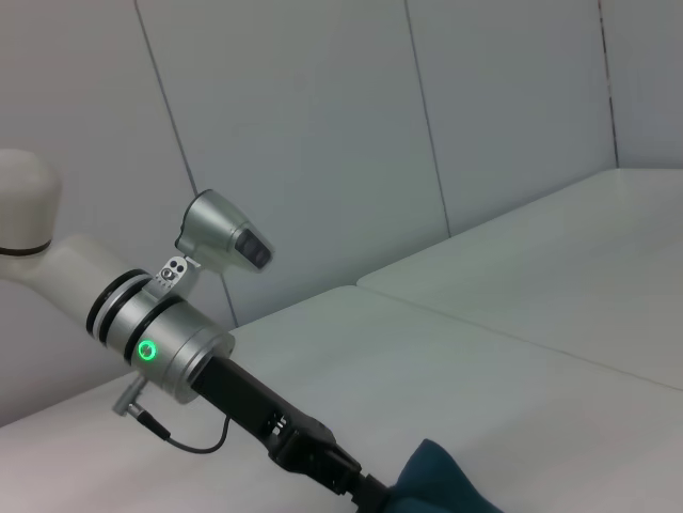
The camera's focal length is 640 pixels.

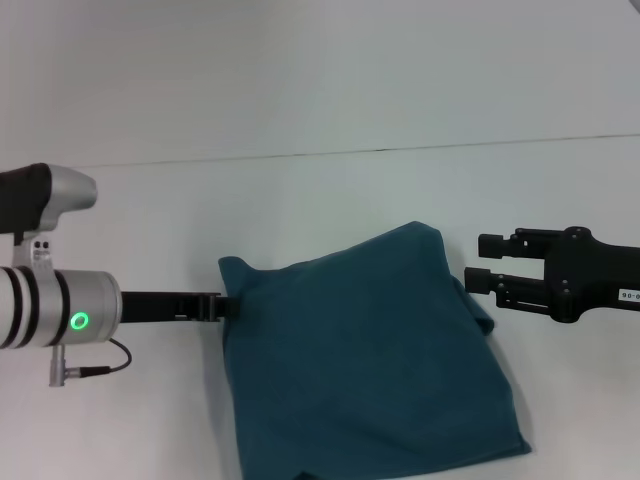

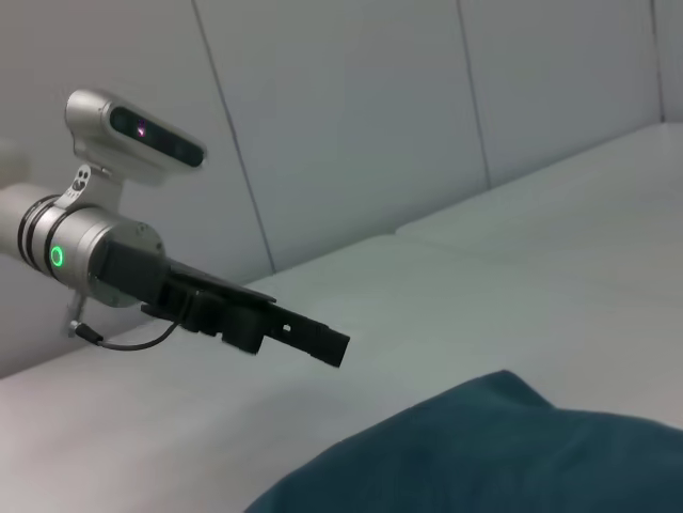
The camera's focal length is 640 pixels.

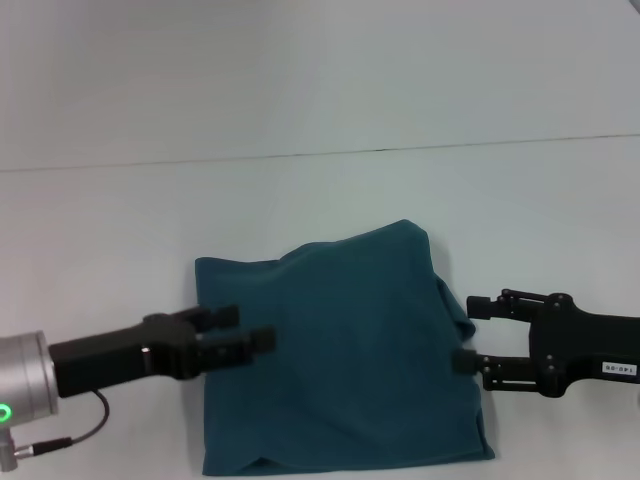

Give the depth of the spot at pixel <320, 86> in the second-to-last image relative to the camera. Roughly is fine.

Seen from the camera, the spot at pixel <320, 86> in the second-to-last image lies at a depth of 92 cm.

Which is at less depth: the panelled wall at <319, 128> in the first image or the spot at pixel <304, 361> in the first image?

Of the panelled wall at <319, 128> in the first image and the spot at pixel <304, 361> in the first image, the shallower in depth is the spot at pixel <304, 361> in the first image.

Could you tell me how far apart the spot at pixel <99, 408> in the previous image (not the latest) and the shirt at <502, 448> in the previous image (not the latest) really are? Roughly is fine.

As the crow flies, the spot at pixel <99, 408> in the previous image (not the latest) to the shirt at <502, 448> in the previous image (not the latest) is 41 cm.

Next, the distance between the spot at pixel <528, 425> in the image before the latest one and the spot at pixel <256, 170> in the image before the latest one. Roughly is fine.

Between the spot at pixel <528, 425> in the image before the latest one and the spot at pixel <256, 170> in the image before the latest one, the distance is 59 cm.

